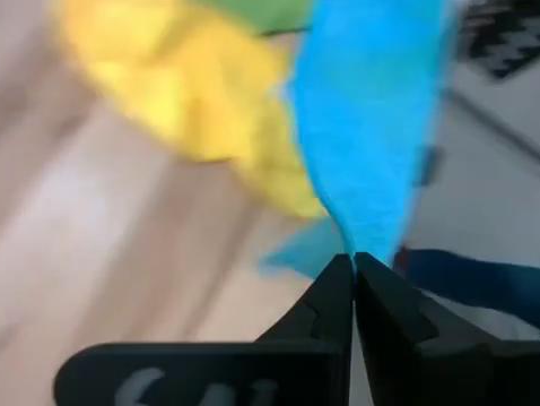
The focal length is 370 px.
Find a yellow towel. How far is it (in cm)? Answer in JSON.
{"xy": [191, 76], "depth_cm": 38.1}
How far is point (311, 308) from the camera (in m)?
0.07
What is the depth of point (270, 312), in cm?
38.2
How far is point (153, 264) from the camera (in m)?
0.35
